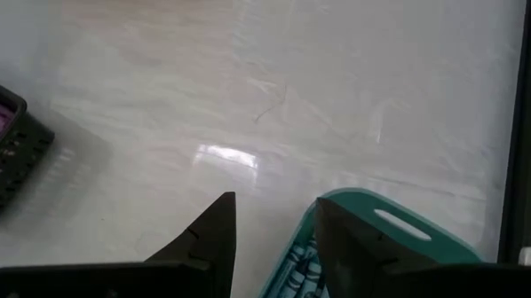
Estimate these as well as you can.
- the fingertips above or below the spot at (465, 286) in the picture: Above
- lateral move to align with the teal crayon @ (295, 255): Right 19 mm
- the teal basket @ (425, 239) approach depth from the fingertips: 37 mm
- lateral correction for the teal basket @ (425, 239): Right
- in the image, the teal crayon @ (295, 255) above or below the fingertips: Below
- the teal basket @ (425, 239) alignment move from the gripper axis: Right 87 mm, down 41 mm
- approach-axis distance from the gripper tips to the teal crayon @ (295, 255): 58 mm
